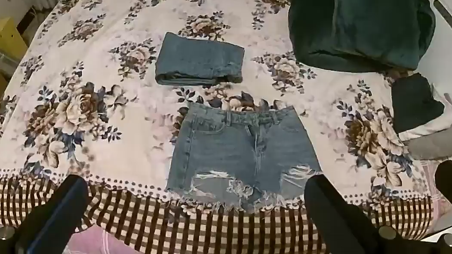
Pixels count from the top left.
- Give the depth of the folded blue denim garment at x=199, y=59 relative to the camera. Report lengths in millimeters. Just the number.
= 1020
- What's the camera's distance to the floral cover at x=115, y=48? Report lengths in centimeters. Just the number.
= 112.8
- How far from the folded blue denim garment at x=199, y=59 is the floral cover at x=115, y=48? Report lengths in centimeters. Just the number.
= 39.4
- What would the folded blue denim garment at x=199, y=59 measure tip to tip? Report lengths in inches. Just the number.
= 13.1
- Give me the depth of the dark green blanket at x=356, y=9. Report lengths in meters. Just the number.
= 0.881
